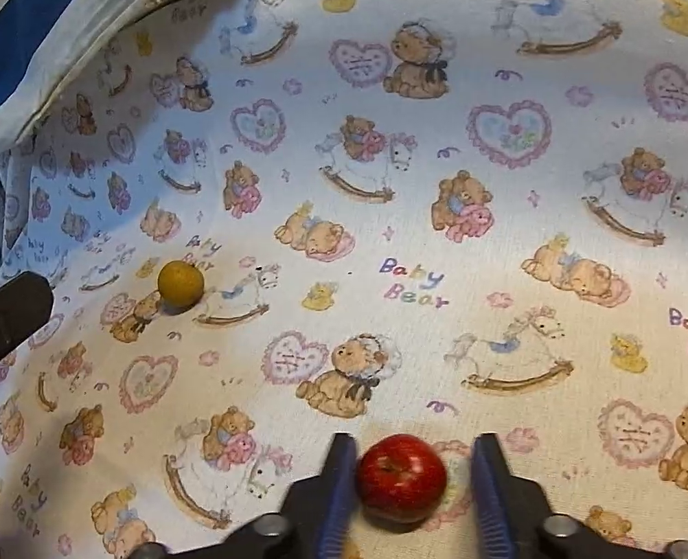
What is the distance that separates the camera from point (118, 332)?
0.210 metres

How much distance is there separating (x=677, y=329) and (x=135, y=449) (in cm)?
23.2

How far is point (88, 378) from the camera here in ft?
0.623

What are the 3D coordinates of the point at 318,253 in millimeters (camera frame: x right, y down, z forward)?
(-13, -14, 215)

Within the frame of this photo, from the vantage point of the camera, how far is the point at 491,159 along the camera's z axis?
175 millimetres

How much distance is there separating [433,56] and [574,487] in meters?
0.167

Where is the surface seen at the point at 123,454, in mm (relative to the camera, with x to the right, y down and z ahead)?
(-97, 69, 150)

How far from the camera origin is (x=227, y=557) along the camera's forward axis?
0.065 m

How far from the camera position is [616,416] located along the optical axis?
0.114 m

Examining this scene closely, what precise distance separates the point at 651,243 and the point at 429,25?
0.444 ft

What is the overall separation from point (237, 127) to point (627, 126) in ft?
0.644

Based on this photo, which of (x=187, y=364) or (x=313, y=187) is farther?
(x=313, y=187)

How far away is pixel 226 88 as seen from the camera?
0.688 feet

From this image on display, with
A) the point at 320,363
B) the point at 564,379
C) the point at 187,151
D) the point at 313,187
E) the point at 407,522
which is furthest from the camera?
the point at 187,151

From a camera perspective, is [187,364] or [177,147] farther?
[177,147]

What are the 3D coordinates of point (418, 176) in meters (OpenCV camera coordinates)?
(0.035, -0.050, 0.197)

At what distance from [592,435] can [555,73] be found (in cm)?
13.5

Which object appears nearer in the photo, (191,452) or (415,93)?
(191,452)

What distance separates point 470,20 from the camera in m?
0.135

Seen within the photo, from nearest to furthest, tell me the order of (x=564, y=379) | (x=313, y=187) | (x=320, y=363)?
(x=564, y=379) → (x=320, y=363) → (x=313, y=187)

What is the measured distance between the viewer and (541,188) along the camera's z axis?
17.1 cm

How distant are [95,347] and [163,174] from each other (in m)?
0.128

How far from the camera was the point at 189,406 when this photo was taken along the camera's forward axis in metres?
0.160
